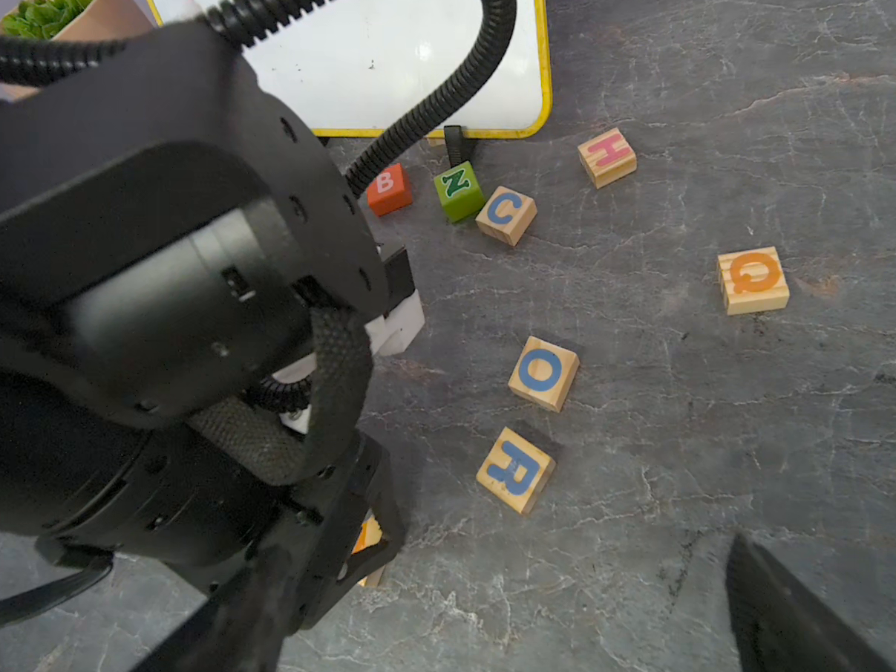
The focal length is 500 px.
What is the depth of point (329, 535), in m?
0.175
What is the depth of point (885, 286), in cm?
26.3
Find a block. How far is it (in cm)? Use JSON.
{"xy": [514, 473], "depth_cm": 25.4}
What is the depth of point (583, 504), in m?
0.253
